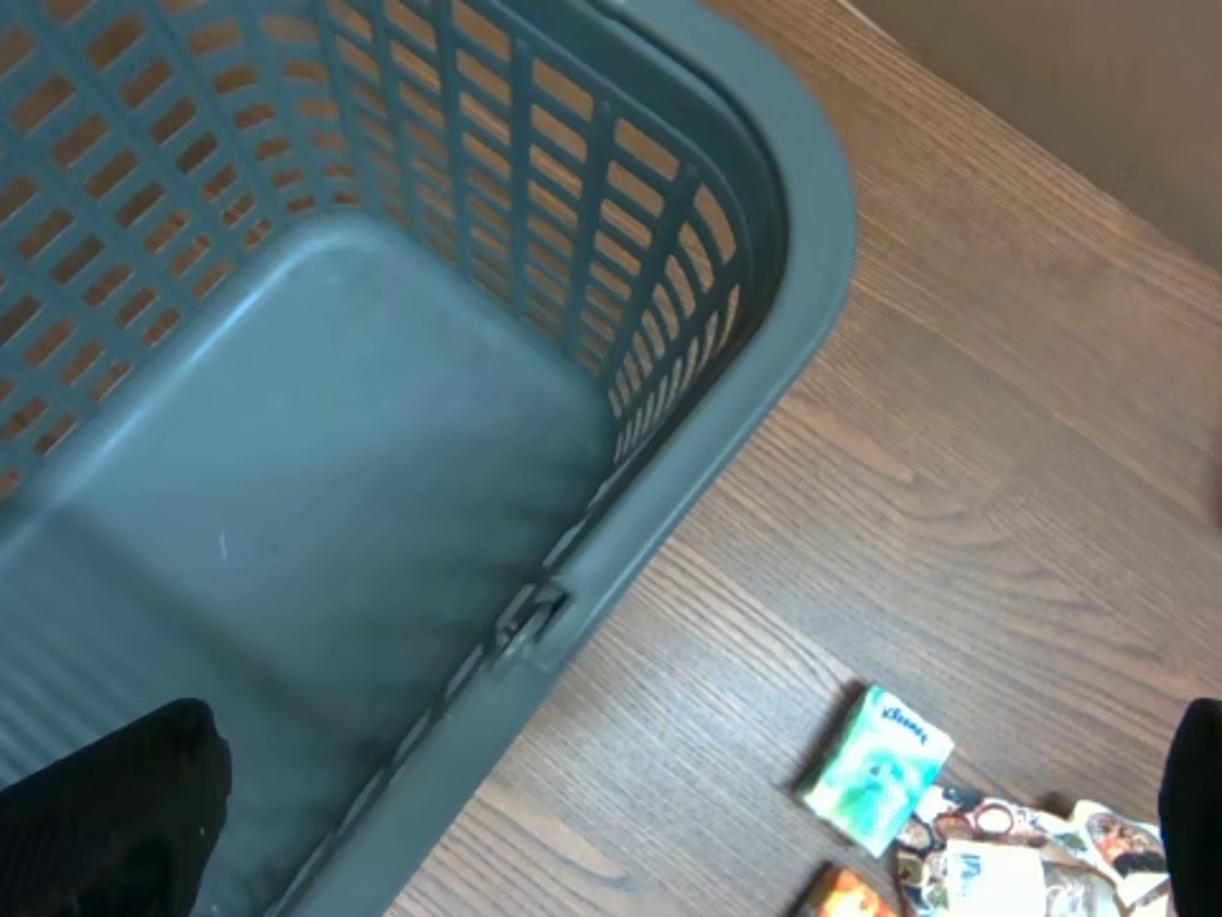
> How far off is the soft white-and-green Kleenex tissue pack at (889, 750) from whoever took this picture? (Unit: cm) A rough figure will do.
The camera is 45 cm from the soft white-and-green Kleenex tissue pack at (889, 750).
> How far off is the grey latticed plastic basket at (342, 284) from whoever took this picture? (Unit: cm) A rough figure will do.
The camera is 47 cm from the grey latticed plastic basket at (342, 284).
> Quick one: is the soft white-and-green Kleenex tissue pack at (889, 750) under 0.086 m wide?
yes
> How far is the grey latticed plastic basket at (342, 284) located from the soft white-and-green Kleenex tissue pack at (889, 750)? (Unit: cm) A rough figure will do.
Roughly 40 cm.
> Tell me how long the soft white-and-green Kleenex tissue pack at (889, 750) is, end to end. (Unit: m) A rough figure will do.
Around 0.07 m long.
